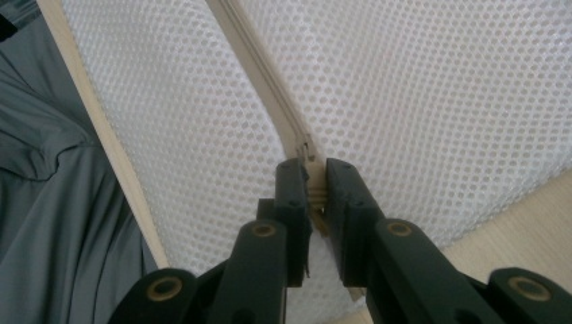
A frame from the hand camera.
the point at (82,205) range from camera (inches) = 8.7
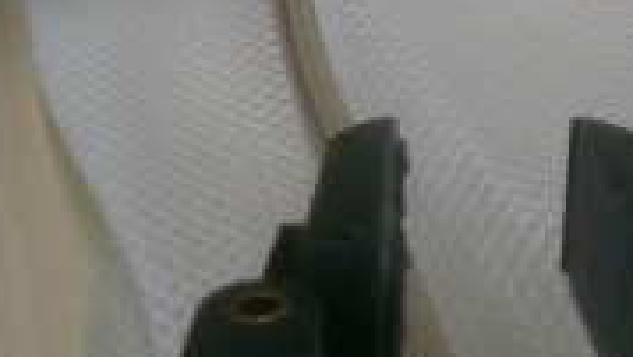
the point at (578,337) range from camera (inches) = 6.1
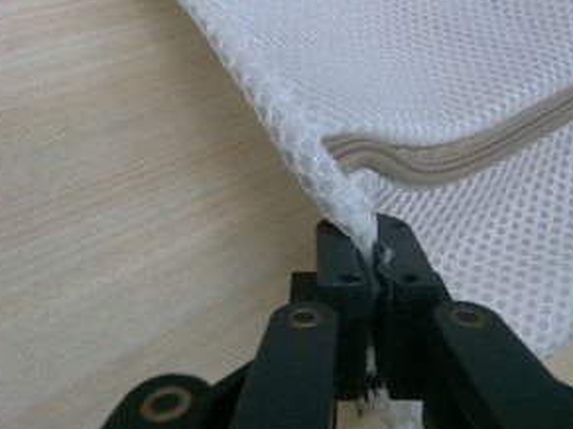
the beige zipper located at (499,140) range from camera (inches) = 5.7
